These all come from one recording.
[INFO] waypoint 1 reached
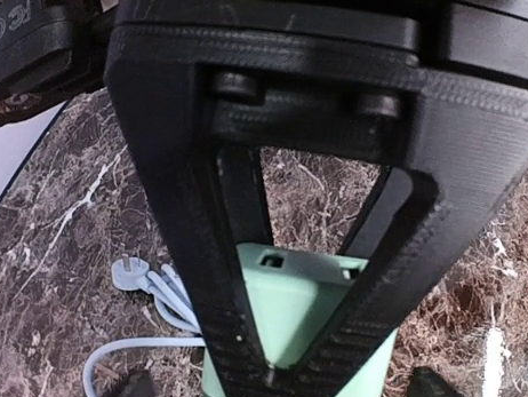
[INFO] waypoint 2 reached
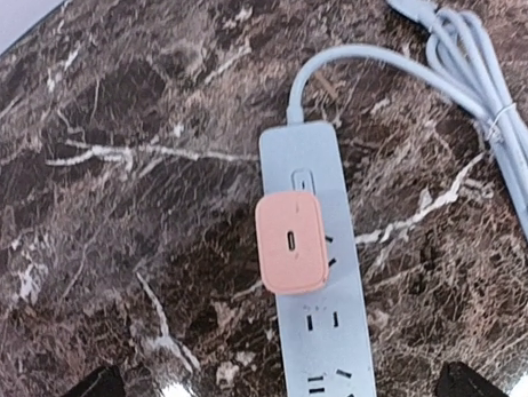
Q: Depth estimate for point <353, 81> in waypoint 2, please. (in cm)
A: Roughly 25.4 centimeters
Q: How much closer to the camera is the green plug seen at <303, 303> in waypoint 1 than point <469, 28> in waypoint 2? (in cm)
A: 13.5 centimeters
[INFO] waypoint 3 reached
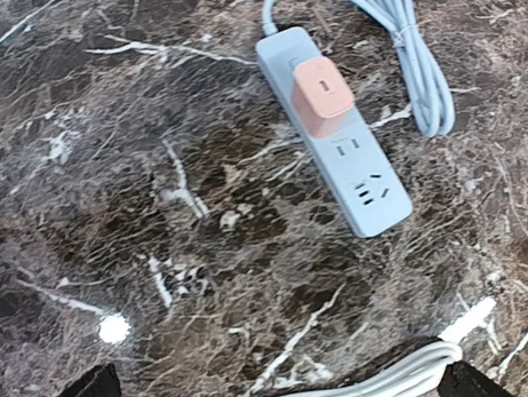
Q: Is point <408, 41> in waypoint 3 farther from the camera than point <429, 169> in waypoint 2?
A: Yes
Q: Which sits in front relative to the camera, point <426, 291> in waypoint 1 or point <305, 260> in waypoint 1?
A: Point <426, 291> in waypoint 1
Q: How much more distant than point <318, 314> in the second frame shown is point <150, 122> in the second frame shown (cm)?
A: Roughly 8.1 centimeters
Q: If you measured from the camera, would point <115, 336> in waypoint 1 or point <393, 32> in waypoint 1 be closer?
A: Point <393, 32> in waypoint 1
